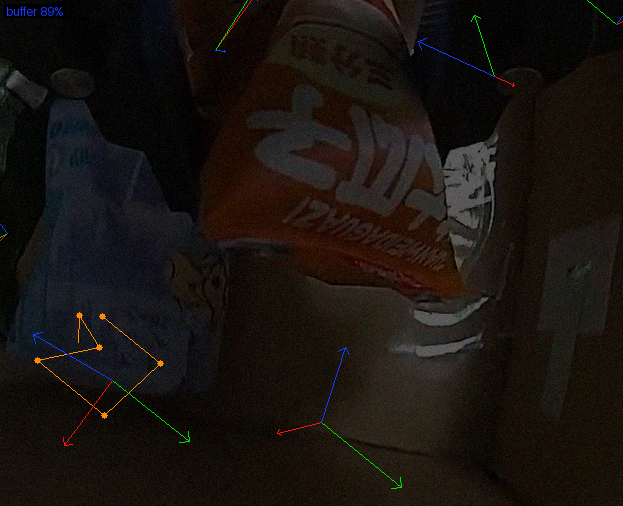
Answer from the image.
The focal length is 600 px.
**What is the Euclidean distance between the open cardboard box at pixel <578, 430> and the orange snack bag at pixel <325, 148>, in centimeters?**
9.4

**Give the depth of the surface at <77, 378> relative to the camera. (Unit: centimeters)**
17.0

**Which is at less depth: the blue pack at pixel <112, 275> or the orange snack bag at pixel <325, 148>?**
orange snack bag

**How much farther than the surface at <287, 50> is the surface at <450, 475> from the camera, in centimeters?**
7.6

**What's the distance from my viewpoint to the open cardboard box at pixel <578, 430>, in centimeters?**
12.9

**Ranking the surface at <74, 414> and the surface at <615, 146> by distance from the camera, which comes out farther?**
surface at <74, 414>

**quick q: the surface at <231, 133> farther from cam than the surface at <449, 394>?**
nope

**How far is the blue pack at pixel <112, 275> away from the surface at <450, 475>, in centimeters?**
11.9

